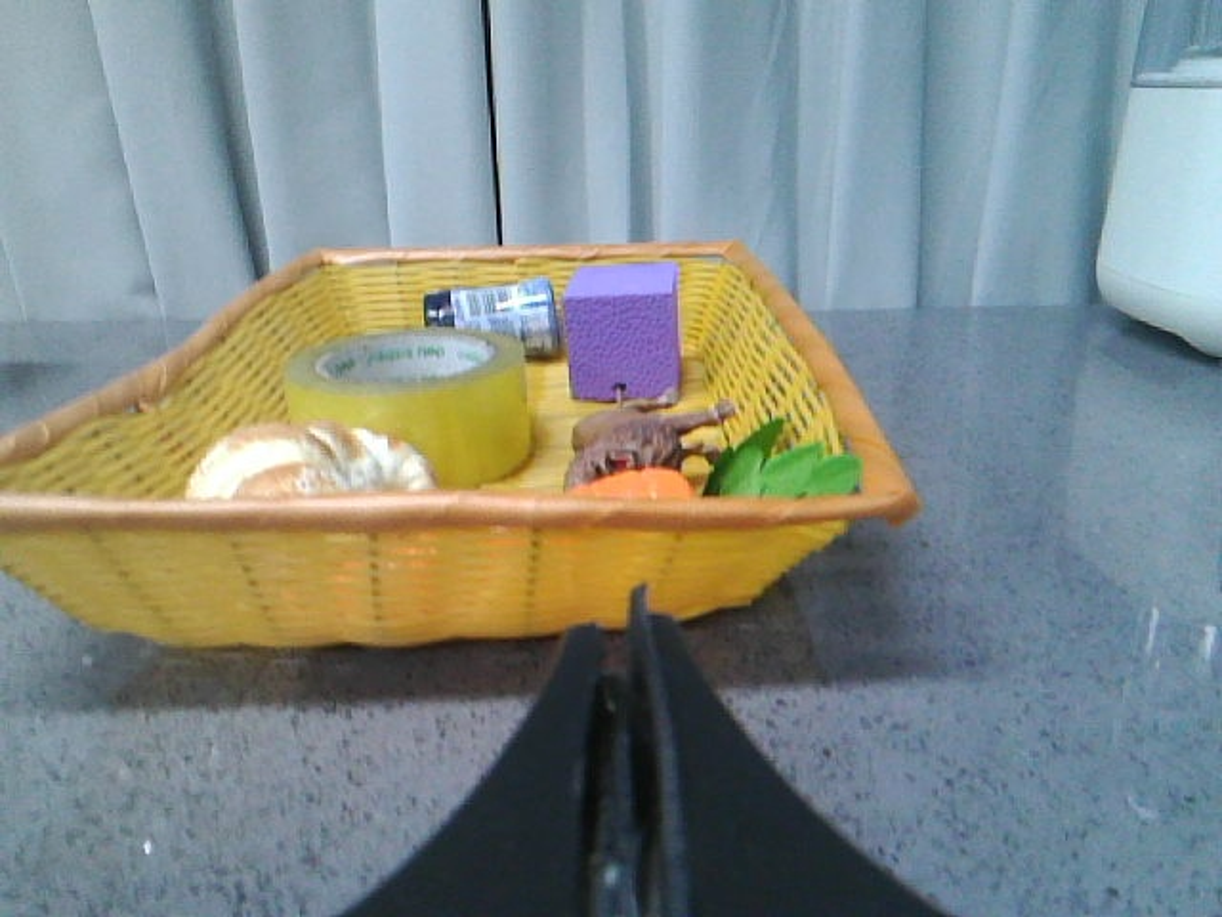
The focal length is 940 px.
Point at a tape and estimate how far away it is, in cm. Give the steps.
Location: (443, 390)
Edge pixels: (289, 407), (526, 407)
Span in the image = 526 - 289 = 237 px
Actual span ~ 10.4 cm
Distance from the camera = focal length * actual span / span in the image = 940 * 10.4 / 237 = 41.2 cm
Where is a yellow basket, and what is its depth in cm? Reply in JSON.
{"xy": [516, 558], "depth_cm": 27.1}
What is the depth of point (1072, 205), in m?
0.73
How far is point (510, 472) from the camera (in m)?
0.44
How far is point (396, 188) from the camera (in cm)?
73.7
